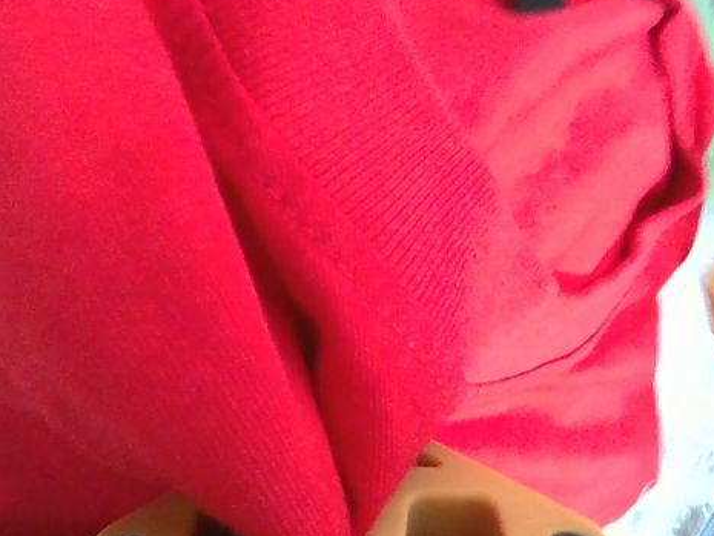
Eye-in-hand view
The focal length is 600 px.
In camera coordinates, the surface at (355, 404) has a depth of 6.8 centimeters.
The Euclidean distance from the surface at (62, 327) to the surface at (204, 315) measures 1.5 centimeters.
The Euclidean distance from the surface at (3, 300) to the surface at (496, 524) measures 5.8 centimeters.
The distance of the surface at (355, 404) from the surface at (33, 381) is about 3.5 centimeters.
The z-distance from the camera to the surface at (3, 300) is 6.0 centimeters.
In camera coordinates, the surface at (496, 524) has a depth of 6.7 centimeters.
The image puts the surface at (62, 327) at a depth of 6.0 centimeters.
